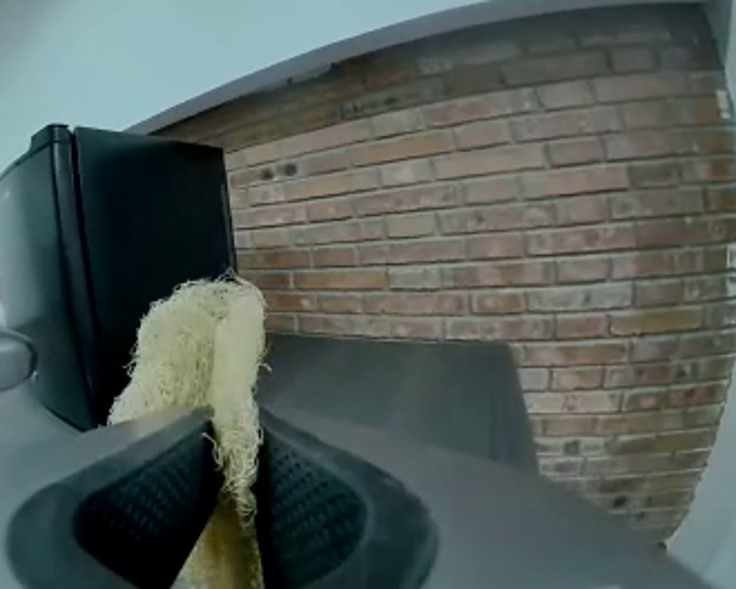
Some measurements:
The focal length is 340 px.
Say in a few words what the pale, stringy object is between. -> The gripper's two dark jaws.
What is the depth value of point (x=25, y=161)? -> That's 29.8 cm.
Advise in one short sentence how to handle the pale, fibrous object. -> Grip it gently but firmly so that its loose strands don't snag or tear.
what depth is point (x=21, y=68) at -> That's 80.4 cm.
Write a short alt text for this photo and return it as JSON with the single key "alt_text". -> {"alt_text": "A gripper's dark jaws around a pale, stringy fibrous object, with a black boxy object and a brick wall behind."}
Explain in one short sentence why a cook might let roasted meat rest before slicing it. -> Resting helps the meat keep more of its juices when it is cut.
